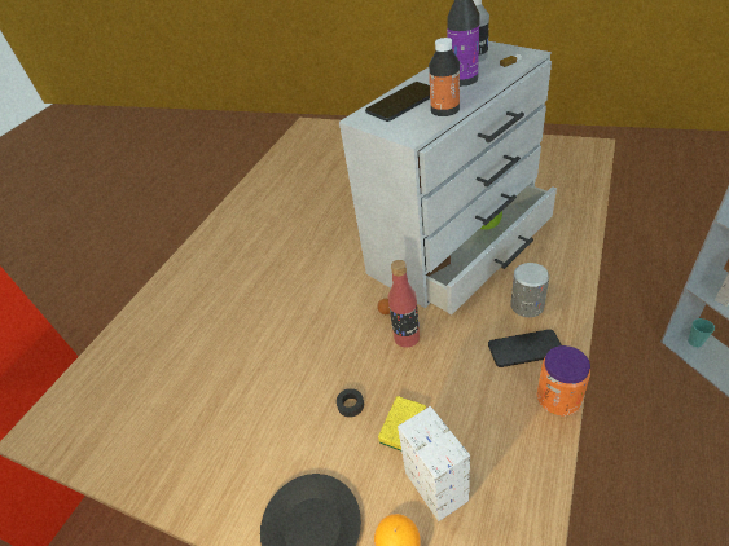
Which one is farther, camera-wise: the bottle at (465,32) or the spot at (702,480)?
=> the spot at (702,480)
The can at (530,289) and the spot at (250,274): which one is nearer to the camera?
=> the can at (530,289)
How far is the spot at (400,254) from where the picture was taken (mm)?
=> 1167 millimetres
